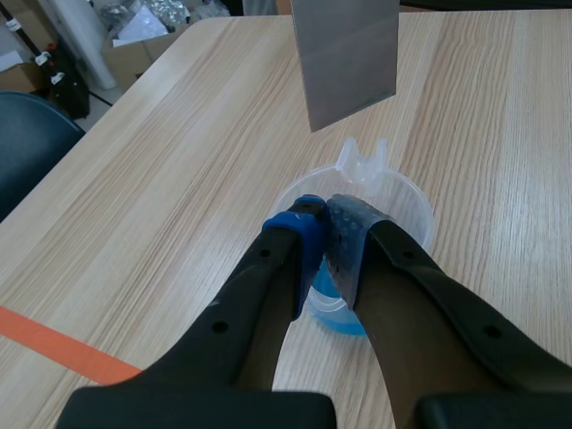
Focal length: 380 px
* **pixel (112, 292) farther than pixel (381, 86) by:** 156 mm
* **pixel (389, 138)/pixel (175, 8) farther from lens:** Pixel (175, 8)
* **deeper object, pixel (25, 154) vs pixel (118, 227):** Pixel (25, 154)
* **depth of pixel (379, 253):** 98 mm
